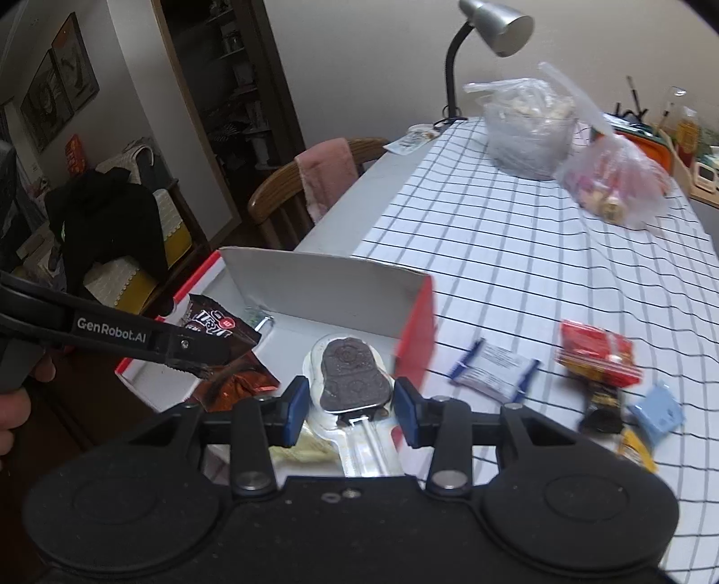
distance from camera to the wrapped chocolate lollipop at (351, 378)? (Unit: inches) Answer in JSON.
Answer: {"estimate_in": 5.7}
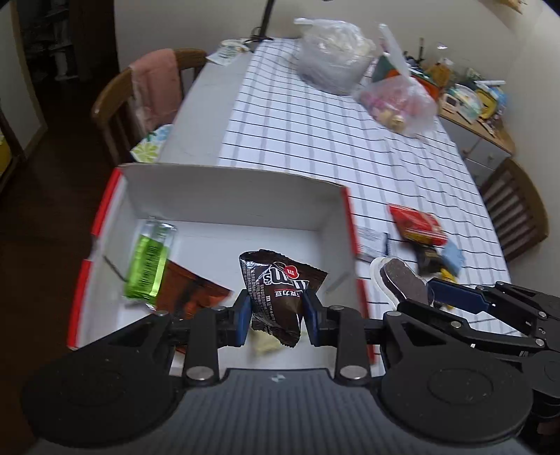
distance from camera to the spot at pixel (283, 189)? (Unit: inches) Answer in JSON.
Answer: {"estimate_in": 12.3}
